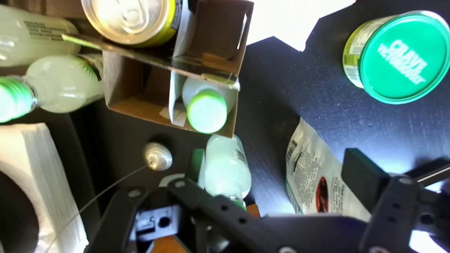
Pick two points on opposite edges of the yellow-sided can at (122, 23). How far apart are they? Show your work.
True size ≈ 5.3 cm
Edges: (91, 23), (172, 23)
Size in pixels = 172 - 91 = 81 px
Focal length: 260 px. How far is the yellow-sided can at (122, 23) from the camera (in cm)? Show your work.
Distance = focal length * true size / size in pixels = 260 * 5.3 / 81 = 17.0 cm
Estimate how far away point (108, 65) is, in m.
0.208
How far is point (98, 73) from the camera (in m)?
0.250
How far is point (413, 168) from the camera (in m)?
0.382
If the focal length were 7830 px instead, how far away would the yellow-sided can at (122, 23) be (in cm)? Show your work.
Distance = focal length * true size / size in pixels = 7830 * 5.3 / 81 = 512.3 cm
